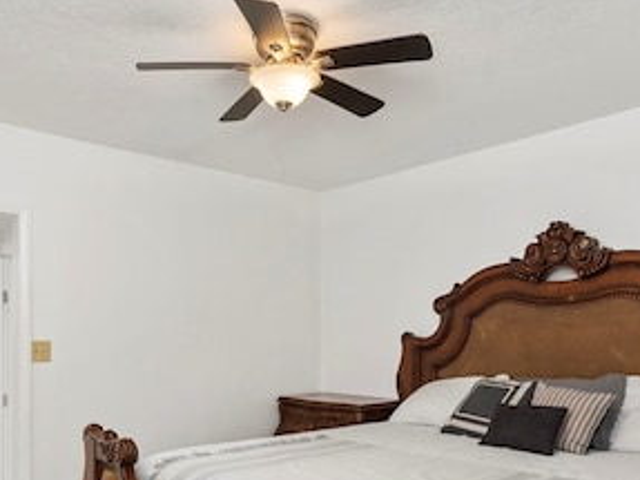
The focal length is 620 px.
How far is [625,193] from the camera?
3.59m

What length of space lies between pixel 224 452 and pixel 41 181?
2.07 m

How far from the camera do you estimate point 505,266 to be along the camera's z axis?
396cm

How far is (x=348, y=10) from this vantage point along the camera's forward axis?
8.03 feet

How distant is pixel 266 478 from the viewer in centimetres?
212

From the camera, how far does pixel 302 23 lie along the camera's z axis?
242 cm

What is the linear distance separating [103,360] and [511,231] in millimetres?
2676

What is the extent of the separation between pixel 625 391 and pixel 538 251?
970 mm

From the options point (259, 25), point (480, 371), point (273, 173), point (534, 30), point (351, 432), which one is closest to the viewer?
point (259, 25)

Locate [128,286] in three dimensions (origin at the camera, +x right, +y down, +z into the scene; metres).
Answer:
(-1.25, 0.31, 3.92)

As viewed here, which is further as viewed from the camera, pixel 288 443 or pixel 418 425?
pixel 418 425

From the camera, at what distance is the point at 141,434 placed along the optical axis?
3826mm

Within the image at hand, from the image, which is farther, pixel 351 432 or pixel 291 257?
pixel 291 257

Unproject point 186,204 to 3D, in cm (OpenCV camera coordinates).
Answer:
(-94, -23, 431)

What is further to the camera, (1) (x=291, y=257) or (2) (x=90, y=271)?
(1) (x=291, y=257)

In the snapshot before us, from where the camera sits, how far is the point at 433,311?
4289 millimetres

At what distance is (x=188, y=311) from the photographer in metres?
4.21

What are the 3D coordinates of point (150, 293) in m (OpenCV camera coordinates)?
(-1.14, 0.37, 4.02)

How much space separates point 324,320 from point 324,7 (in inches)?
120

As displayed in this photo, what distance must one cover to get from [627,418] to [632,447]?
17cm

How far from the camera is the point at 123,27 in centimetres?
253

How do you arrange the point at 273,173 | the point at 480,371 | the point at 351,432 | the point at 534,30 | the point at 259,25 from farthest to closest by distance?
the point at 273,173 → the point at 480,371 → the point at 351,432 → the point at 534,30 → the point at 259,25

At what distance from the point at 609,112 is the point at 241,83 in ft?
6.62
